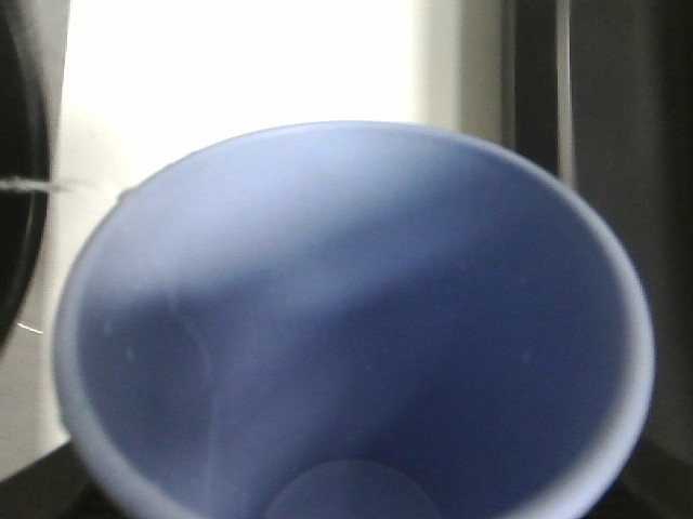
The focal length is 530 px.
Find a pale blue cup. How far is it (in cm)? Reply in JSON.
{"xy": [358, 324], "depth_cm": 13.6}
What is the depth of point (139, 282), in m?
0.09
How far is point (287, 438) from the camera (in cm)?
13.8
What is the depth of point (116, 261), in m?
0.08
